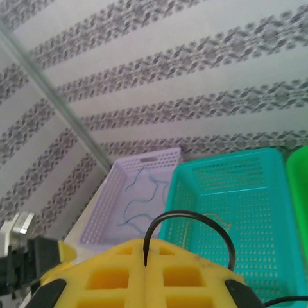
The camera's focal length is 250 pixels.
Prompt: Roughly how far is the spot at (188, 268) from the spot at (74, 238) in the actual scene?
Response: 84.2 cm

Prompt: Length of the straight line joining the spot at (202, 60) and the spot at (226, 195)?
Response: 34.5 cm

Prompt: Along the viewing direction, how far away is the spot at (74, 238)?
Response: 82.7 cm

